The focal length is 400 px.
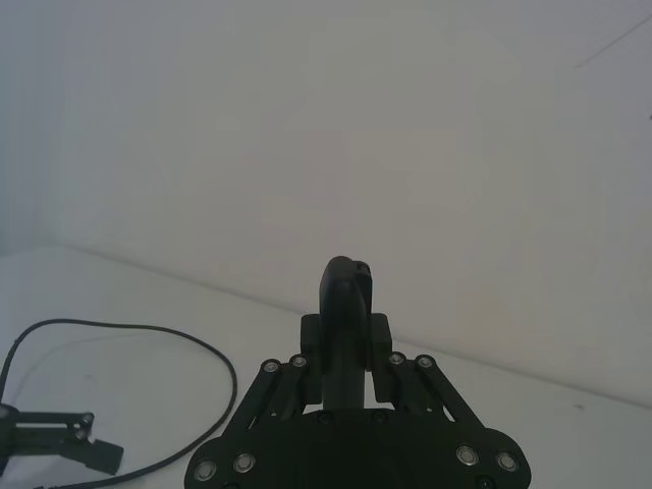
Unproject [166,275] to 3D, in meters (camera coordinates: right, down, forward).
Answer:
(-0.241, 0.047, 0.614)

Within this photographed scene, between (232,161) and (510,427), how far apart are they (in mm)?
436

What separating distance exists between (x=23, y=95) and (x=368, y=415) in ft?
2.430

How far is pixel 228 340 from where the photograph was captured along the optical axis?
481 mm

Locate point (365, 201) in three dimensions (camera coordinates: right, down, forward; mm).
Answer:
(49, -52, 478)

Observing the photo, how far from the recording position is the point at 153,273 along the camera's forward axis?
0.618 metres

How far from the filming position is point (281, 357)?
1.500ft

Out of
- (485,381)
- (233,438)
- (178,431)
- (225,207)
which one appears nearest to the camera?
(233,438)

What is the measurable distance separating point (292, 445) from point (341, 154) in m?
0.397

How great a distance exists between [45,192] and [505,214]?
711mm

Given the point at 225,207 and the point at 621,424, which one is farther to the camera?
the point at 225,207

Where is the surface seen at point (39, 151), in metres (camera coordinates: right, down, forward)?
(-0.462, -0.152, 0.645)

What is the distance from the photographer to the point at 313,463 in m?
0.101

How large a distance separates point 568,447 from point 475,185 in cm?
26.6

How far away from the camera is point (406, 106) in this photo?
16.79 inches

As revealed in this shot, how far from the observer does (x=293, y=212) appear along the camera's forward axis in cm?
51.7

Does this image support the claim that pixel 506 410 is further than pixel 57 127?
No

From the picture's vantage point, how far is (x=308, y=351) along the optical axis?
0.156m

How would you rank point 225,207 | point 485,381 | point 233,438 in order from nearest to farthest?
point 233,438
point 485,381
point 225,207

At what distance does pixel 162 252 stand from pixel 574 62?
1.876 feet

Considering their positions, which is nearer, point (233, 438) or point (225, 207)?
point (233, 438)

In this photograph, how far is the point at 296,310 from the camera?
0.552m

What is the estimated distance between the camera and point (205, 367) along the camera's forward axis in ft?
1.430
